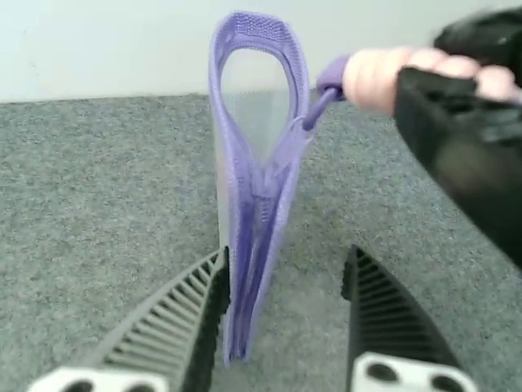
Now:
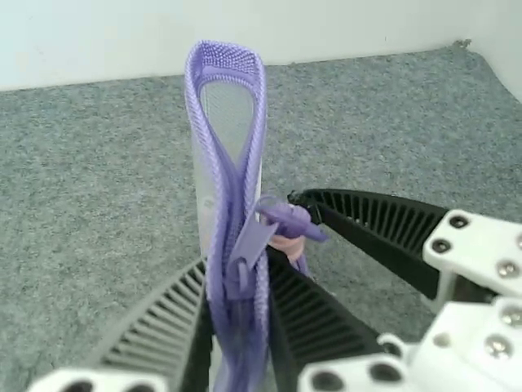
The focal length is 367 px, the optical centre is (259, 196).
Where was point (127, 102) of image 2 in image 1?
[122, 121]
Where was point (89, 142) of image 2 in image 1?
[79, 161]
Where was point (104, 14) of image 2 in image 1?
[104, 31]
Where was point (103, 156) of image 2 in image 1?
[93, 177]
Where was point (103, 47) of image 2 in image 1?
[101, 64]
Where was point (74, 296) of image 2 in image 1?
[51, 329]
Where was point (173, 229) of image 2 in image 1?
[162, 258]
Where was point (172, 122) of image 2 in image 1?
[167, 144]
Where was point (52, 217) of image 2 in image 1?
[33, 241]
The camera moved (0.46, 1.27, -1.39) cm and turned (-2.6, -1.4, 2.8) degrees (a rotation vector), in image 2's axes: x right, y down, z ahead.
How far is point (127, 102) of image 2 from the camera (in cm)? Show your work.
In image 1: (122, 121)
Lens distortion: small
With the camera's turn undone = (122, 121) rotated by (2.6, 1.4, -2.8) degrees = (127, 111)
Shift in y = 111 - 102 = 9 px, too small to triangulate
Depth by eye: about 41.4 cm
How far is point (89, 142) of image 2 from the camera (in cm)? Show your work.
In image 1: (79, 161)
Lens distortion: small
With the camera's turn undone = (79, 161) rotated by (2.6, 1.4, -2.8) degrees = (87, 153)
Shift in y = 153 - 142 = 11 px
Pixels from centre = 153 - 196 = -43 px
Depth = (focal length * move down - pixels from centre * move ahead) / shift = (367 * 1.27 - (-43) * (-1.39)) / 11 = (466.09 - 59.77) / 11 = 406.32 / 11 = 36.9 cm
